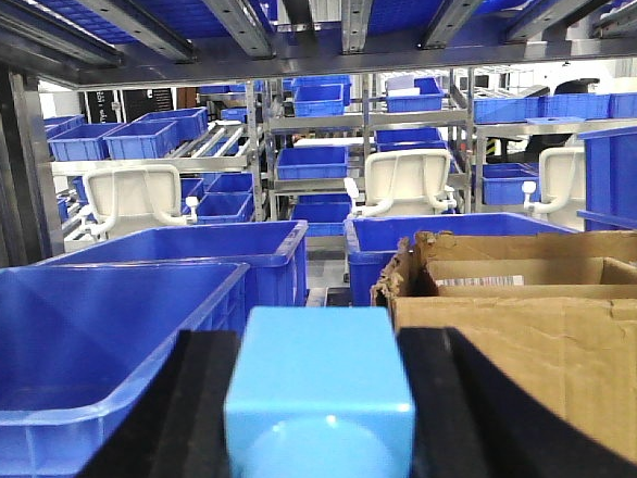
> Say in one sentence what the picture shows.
A gripper holds a light blue block in front of blue bins, a cardboard box and metal racks of containers.
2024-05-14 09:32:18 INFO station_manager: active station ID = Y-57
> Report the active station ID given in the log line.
The active station ID is Y-57.
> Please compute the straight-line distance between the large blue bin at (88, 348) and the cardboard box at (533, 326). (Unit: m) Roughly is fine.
A string stretched from the large blue bin at (88, 348) to the cardboard box at (533, 326) would measure 0.55 m.
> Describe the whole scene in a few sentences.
Dark gripper fingers hold a light blue block in the foreground. Behind it are open blue bins and a brown cardboard box, with white molded objects near them. Metal racks filled with more blue containers stand in the background.
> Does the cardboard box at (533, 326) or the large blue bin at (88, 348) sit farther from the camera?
Out of the cardboard box at (533, 326) and the large blue bin at (88, 348), the one further from the camera is the large blue bin.
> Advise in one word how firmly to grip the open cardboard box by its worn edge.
Gently
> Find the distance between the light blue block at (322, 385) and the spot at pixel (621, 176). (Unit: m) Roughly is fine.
The estimated distance from the spot at pixel (621, 176) to the light blue block at (322, 385) is 0.86 m.
